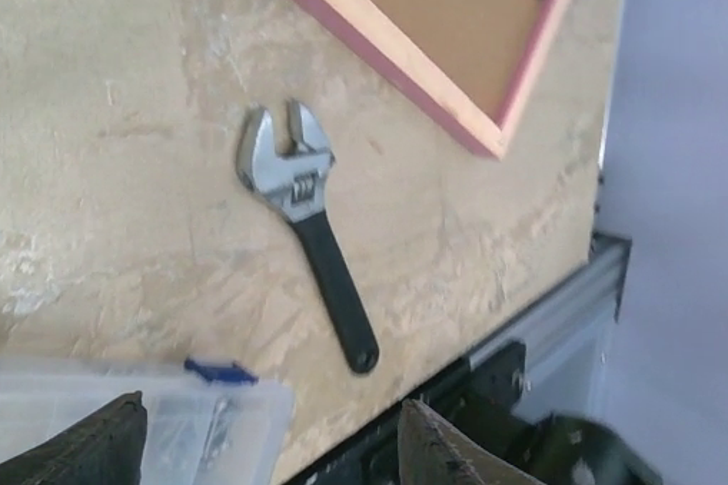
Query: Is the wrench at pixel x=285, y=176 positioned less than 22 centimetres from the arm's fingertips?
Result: Yes
